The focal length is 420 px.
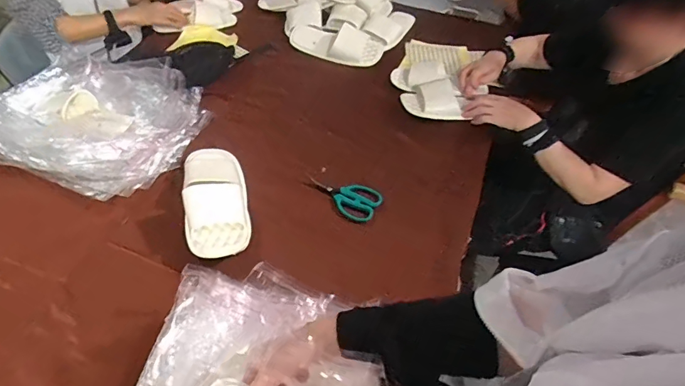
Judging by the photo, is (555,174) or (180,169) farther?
(555,174)

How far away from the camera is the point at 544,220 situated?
1144mm

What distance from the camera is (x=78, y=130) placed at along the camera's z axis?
82.0 cm

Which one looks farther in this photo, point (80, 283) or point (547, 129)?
point (547, 129)

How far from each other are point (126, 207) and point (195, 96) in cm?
33.2

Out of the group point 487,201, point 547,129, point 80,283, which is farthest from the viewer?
point 487,201

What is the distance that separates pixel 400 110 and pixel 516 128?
277mm

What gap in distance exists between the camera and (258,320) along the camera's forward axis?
1.935 ft

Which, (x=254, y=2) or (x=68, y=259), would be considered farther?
(x=254, y=2)

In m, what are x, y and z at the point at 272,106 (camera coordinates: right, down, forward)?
(-0.168, -0.208, 1.017)

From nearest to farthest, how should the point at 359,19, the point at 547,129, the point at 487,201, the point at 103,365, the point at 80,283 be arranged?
the point at 103,365
the point at 80,283
the point at 547,129
the point at 487,201
the point at 359,19

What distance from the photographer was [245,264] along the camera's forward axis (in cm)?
71.9

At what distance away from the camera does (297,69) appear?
1125 millimetres

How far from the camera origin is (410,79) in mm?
1100

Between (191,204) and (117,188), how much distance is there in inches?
7.22

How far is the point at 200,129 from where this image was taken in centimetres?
94.1

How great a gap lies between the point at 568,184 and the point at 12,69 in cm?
155.8

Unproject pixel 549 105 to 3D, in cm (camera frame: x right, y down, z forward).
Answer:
(68.0, -28.7, 139.8)

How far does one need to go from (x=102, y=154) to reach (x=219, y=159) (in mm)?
237

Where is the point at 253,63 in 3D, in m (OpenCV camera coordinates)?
(-0.238, -0.346, 1.137)

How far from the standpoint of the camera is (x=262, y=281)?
617 millimetres

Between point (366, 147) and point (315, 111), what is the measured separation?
15.6cm

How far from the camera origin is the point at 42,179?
2.625 ft
